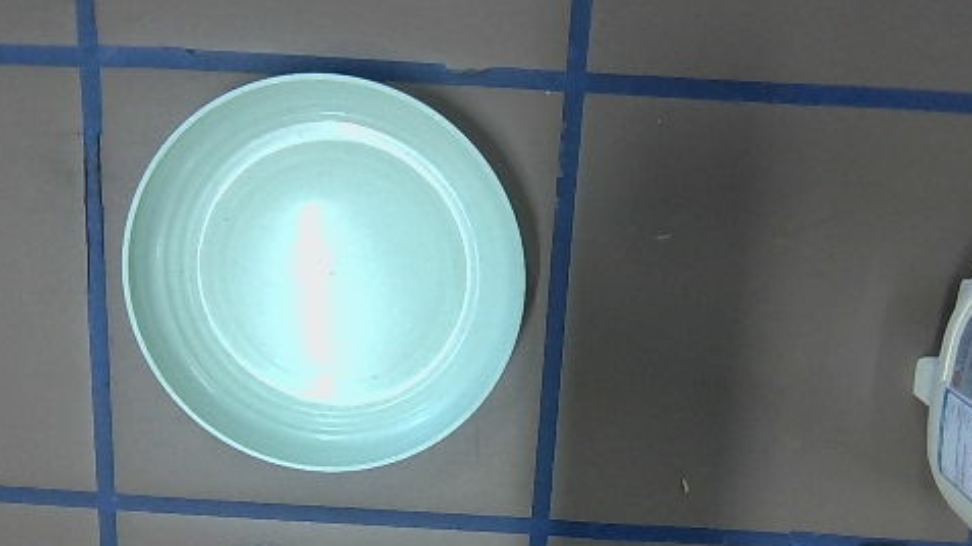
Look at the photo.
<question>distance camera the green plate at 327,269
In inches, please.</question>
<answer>~19.2 inches</answer>
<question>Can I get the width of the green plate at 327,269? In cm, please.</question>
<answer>~20.6 centimeters</answer>
